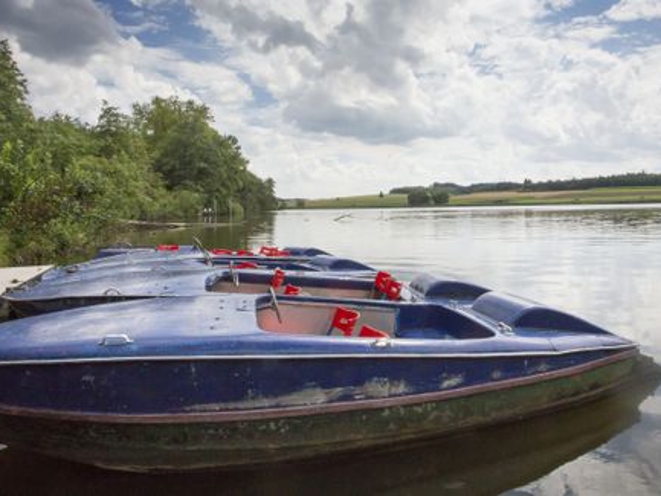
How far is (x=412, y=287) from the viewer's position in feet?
29.8

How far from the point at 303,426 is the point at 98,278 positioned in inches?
222

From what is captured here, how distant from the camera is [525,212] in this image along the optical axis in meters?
70.6

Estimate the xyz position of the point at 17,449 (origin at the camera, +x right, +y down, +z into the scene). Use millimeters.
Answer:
(-2804, 1817, 5249)

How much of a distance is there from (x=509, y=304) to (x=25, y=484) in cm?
528

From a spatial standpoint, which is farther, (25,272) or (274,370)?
(25,272)

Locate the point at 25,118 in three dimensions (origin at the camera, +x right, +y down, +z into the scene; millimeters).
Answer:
(-17150, -7331, 32869)

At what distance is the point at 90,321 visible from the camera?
5.20m

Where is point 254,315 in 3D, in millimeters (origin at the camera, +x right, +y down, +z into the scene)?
(-726, 648, 5430)

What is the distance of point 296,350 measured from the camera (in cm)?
465

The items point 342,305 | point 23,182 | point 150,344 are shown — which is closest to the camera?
point 150,344

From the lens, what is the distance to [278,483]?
4.72m

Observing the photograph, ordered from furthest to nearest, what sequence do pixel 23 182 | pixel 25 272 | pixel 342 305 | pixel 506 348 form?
pixel 23 182 > pixel 25 272 > pixel 342 305 > pixel 506 348

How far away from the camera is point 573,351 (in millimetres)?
5852

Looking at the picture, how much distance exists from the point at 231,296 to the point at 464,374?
8.79 feet

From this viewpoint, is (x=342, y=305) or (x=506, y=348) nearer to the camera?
(x=506, y=348)

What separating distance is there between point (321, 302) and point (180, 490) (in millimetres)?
2548

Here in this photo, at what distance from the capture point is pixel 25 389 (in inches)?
178

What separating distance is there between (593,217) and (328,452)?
5227 centimetres

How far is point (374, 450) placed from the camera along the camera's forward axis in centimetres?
517

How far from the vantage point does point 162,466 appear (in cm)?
472

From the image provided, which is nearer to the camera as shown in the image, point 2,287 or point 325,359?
point 325,359

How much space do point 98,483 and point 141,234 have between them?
1401 inches
